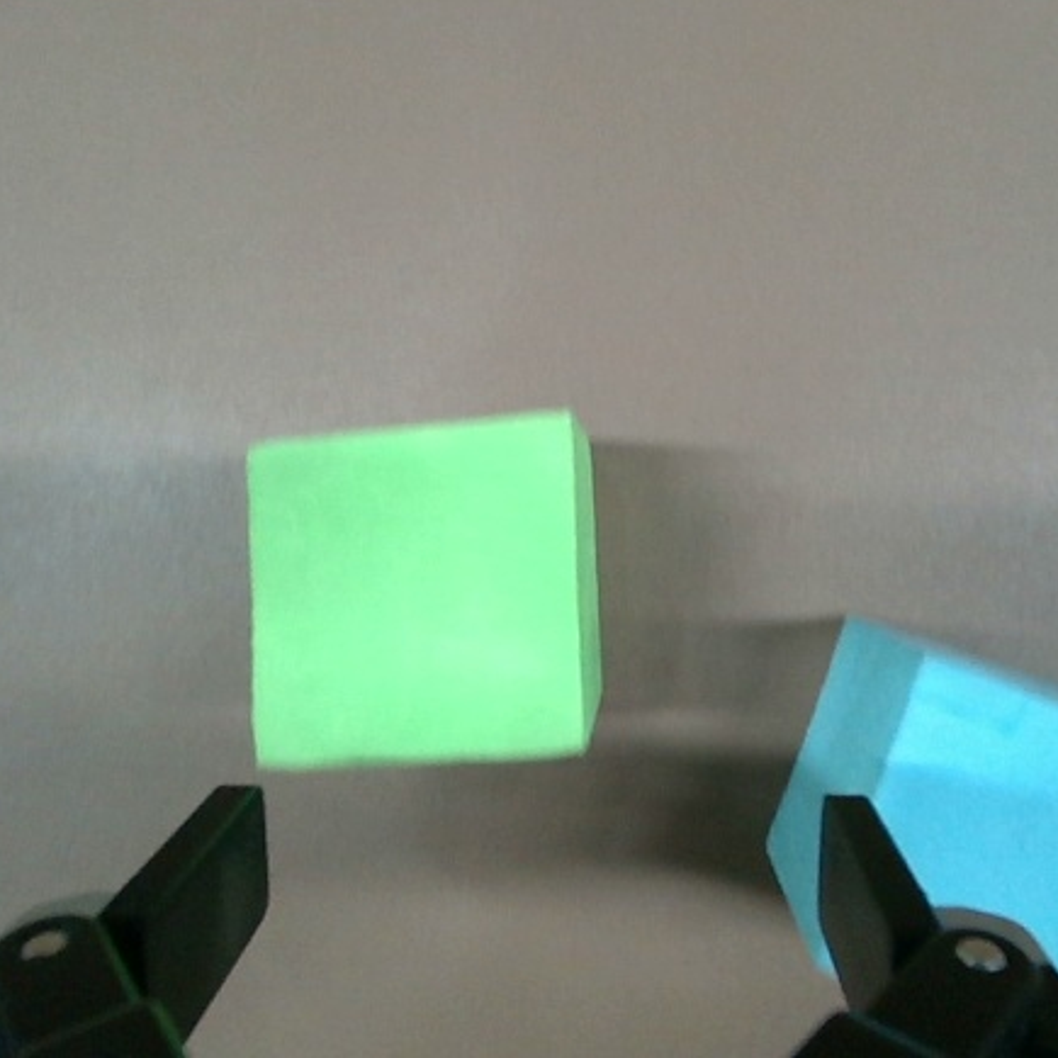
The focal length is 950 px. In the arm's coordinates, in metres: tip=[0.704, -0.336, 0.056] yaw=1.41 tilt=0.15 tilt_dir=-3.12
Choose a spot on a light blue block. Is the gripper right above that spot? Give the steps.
Light blue block: at (1037, 808)
Going straight down, the gripper lands at: (567, 761)
Error right in the image ≈ 0.085 m
Error up in the image ≈ 0.005 m (as if seen from straight overhead; perspective puts the point's pixel below the landing spot)
Image right, in the arm's axes = (cos(yaw), sin(yaw)) = (cos(1.41), sin(1.41)) = (0.160, 0.987)
Image up, in the arm's axes = (-sin(yaw), cos(yaw)) = (-0.987, 0.160)
Move = error right · image right + error up · image up = 0.085 · (0.160, 0.987) + 0.005 · (-0.987, 0.160) = (0.009, 0.085) m
Target = tip + move = (0.704, -0.336) + (0.009, 0.085) = (0.713, -0.251) m
Distance to move = √(0.009² + 0.085²) = 0.085 m
Lined up (within 0.02 m)? 0.085 ≥ 0.02, so no
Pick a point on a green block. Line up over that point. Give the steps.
Green block: at (419, 553)
Going straight down, the gripper lands at: (567, 761)
Error right in the image ≈ -0.021 m
Error up in the image ≈ 0.050 m
Image right, in the arm's axes = (cos(yaw), sin(yaw)) = (cos(1.41), sin(1.41)) = (0.160, 0.987)
Image up, in the arm's axes = (-sin(yaw), cos(yaw)) = (-0.987, 0.160)
Move = error right · image right + error up · image up = -0.021 · (0.160, 0.987) + 0.050 · (-0.987, 0.160) = (-0.053, -0.013) m
Target = tip + move = (0.704, -0.336) + (-0.053, -0.013) = (0.651, -0.349) m
Distance to move = √((-0.053)² + (-0.013)²) = 0.055 m
Lined up before moving (within 0.02 m)? 0.055 ≥ 0.02, so no
